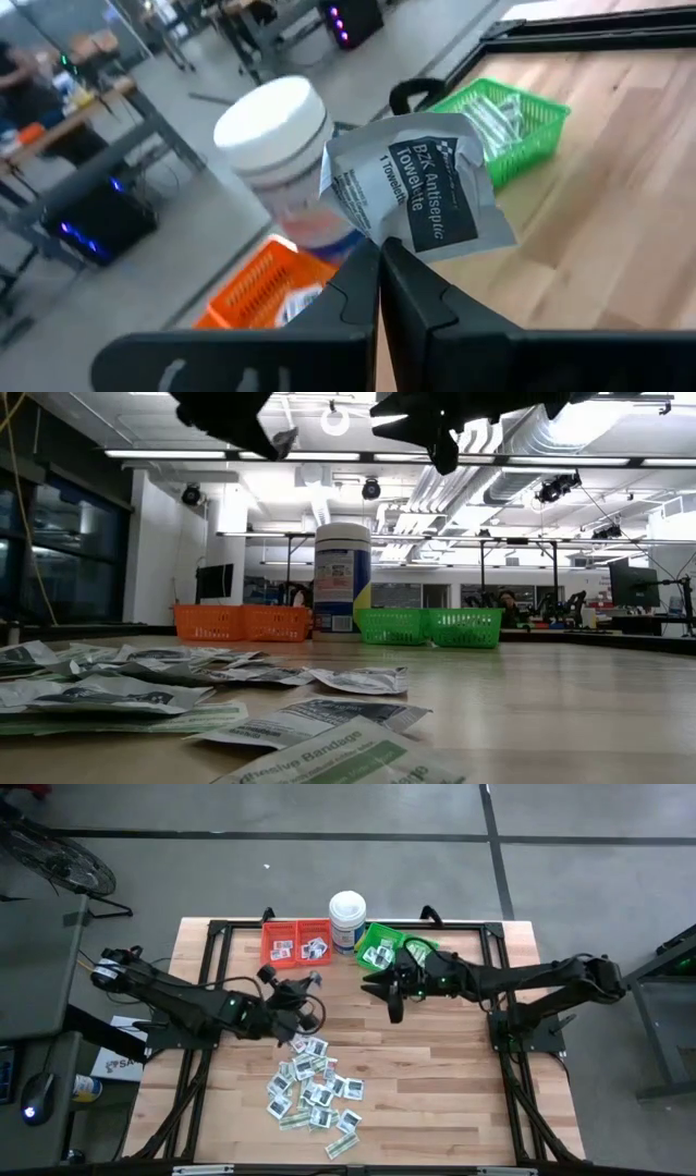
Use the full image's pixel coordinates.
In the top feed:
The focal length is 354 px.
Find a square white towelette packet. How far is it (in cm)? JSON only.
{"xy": [418, 196], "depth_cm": 9.7}
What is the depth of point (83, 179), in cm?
236.7
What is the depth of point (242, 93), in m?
3.810
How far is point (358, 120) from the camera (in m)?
2.473
